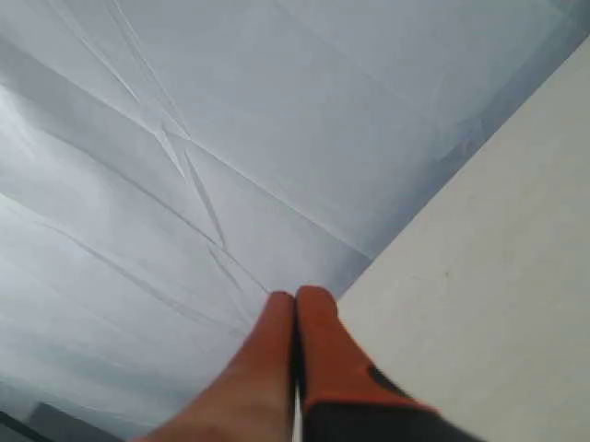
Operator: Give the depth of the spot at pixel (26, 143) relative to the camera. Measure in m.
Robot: About 0.708 m.
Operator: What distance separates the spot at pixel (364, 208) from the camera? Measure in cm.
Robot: About 74.9 cm.
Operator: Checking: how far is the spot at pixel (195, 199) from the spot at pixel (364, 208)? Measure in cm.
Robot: About 27.8 cm.
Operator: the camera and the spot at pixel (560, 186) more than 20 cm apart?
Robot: Yep.
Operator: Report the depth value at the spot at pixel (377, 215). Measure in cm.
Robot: About 75.3 cm.
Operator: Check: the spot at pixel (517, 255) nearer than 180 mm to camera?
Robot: Nope.
